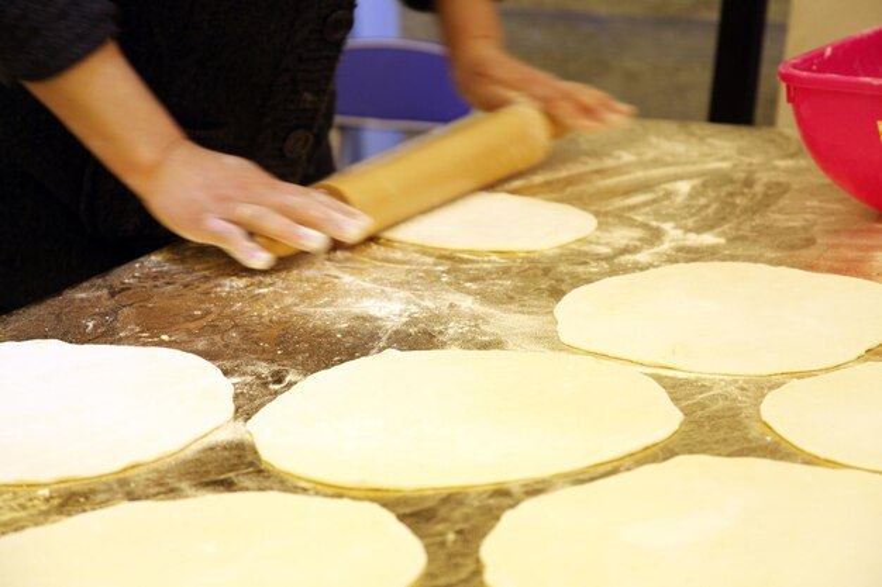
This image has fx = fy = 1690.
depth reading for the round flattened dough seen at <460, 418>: 111 cm.
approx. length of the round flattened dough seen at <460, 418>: 28 cm.
